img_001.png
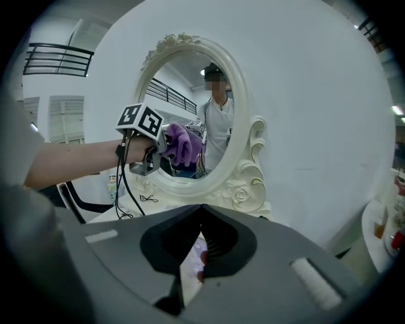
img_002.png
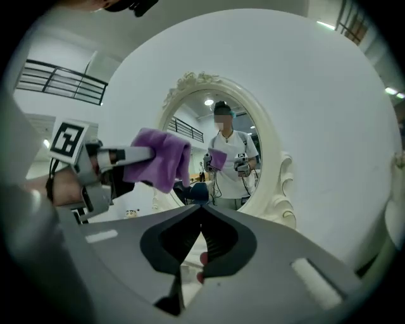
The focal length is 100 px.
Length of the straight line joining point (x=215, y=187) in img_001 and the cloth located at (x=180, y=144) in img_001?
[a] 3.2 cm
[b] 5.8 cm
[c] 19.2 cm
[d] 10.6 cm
c
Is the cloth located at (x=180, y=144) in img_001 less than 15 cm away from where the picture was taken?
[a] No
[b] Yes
a
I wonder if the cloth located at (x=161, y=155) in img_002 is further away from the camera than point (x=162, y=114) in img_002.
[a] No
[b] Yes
a
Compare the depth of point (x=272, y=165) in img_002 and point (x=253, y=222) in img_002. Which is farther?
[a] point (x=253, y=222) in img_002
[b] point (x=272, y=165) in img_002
b
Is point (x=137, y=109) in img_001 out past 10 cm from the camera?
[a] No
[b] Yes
b
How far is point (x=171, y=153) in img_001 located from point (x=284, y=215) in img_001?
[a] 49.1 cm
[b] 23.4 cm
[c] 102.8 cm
a
